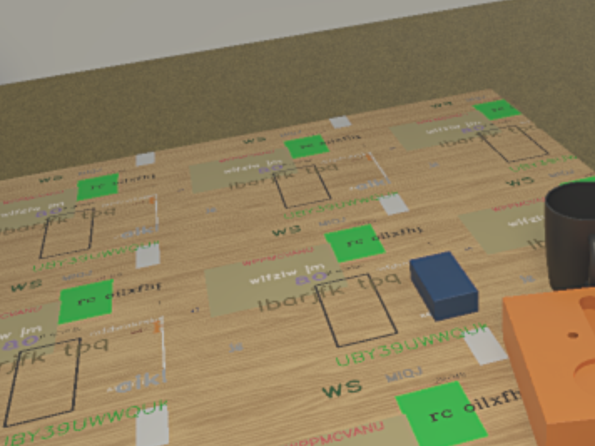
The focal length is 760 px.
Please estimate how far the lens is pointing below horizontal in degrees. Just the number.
28
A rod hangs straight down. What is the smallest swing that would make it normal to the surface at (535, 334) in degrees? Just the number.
0
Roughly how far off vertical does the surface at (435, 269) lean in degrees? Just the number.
90
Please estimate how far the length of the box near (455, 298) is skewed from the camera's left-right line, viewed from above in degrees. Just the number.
80
